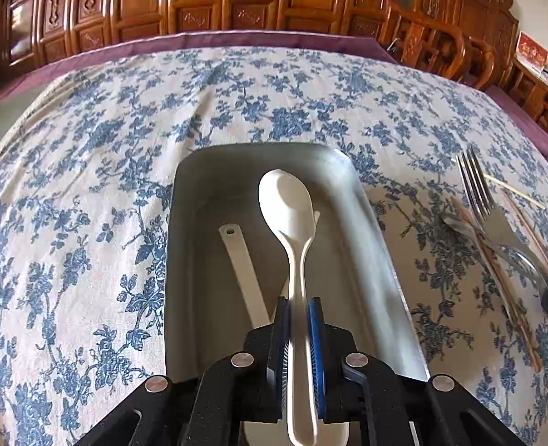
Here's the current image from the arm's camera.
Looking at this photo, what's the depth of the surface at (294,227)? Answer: roughly 13.5 centimeters
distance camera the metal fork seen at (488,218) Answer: roughly 11.8 centimeters
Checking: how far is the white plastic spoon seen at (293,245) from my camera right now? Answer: roughly 13.2 centimeters
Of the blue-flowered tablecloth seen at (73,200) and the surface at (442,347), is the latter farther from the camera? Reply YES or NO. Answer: NO
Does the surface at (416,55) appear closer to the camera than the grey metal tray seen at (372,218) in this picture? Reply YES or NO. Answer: NO
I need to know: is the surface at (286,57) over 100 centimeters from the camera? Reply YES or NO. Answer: NO
